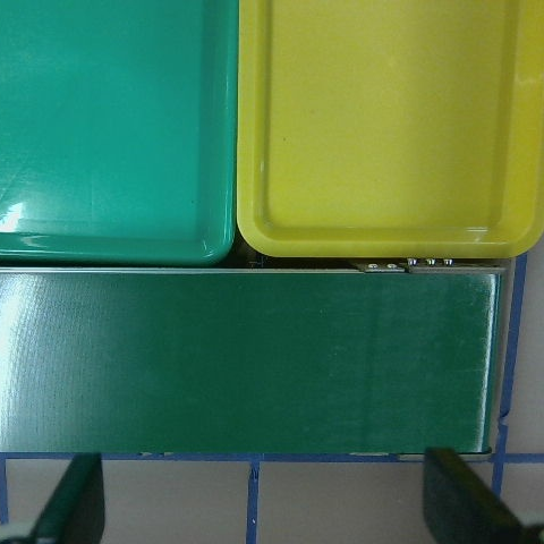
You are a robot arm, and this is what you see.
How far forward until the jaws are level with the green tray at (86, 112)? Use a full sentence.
To be level with the green tray at (86, 112), the gripper must still advance 31.3 centimeters.
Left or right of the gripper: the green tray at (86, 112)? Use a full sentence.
From the hand's current position, the green tray at (86, 112) is to the left.
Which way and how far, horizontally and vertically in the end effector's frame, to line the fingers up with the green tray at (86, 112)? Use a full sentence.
The in-plane displacement from the gripper axis to the green tray at (86, 112) amounts to 12.9 centimeters left and 16.1 centimeters up.
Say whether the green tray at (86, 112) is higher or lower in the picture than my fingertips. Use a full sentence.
In the picture, the green tray at (86, 112) appears higher than the fingertips.
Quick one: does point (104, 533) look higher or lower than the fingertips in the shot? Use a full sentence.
In the shot, point (104, 533) appears lower than the fingertips.
